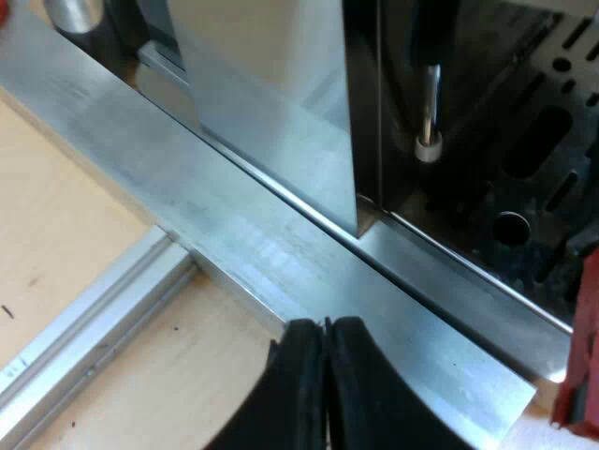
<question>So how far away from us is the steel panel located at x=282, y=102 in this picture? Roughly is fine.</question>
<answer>0.25 meters or so.</answer>
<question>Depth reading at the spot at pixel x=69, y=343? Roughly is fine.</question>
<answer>The camera is 0.30 meters from the spot at pixel x=69, y=343.</answer>
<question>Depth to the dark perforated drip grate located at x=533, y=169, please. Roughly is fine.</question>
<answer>Maybe 0.30 meters.</answer>
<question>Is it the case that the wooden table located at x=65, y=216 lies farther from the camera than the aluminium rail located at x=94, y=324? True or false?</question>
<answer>true</answer>
